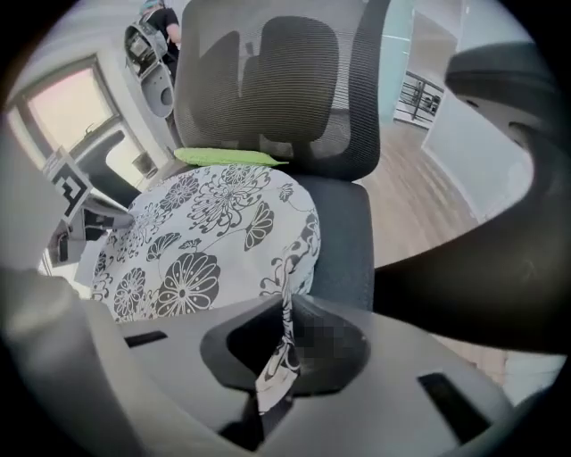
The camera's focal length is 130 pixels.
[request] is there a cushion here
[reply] Yes
